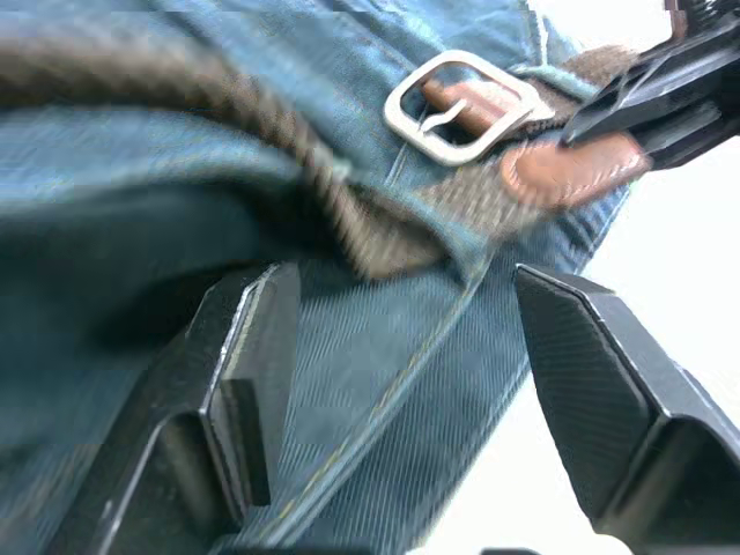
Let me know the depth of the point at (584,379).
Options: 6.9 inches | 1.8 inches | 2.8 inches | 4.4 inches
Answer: 2.8 inches
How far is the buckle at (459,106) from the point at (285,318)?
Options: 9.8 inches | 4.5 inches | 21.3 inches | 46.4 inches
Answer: 4.5 inches
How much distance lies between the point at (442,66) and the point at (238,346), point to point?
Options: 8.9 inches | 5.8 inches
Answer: 5.8 inches
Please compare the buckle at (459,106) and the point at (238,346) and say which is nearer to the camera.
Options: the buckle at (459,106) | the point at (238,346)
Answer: the point at (238,346)
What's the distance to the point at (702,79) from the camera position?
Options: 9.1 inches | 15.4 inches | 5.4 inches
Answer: 5.4 inches
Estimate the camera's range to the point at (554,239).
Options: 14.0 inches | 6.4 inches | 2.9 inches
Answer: 6.4 inches
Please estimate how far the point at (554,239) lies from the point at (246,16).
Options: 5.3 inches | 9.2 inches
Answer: 5.3 inches
